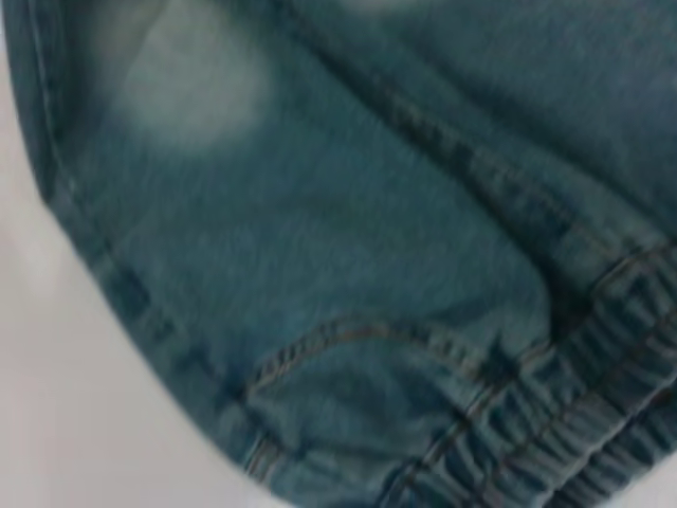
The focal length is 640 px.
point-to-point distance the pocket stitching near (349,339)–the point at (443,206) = 7.7 centimeters
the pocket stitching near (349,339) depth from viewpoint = 29.0 centimeters
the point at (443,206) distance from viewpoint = 30.5 centimeters
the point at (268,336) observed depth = 30.3 centimeters
